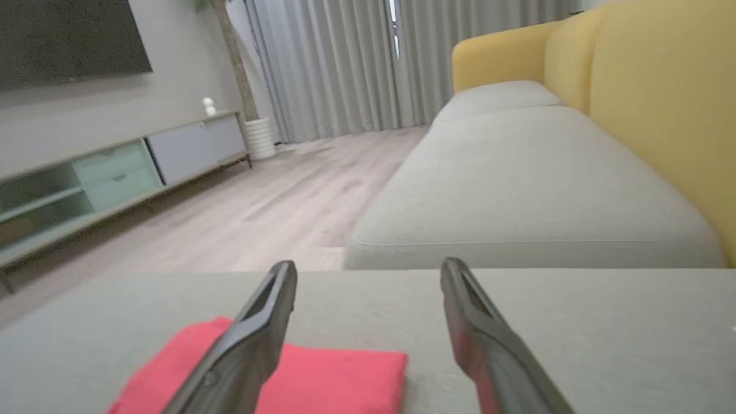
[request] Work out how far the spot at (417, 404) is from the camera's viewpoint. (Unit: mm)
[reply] 229 millimeters
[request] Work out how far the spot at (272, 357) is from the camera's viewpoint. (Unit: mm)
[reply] 81 millimeters
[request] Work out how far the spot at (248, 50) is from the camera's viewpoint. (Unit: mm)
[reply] 3800 millimeters
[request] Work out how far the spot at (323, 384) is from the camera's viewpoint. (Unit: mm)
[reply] 219 millimeters
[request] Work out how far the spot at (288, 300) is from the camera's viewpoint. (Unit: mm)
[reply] 97 millimeters
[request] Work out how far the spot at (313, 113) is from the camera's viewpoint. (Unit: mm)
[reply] 3971 millimeters
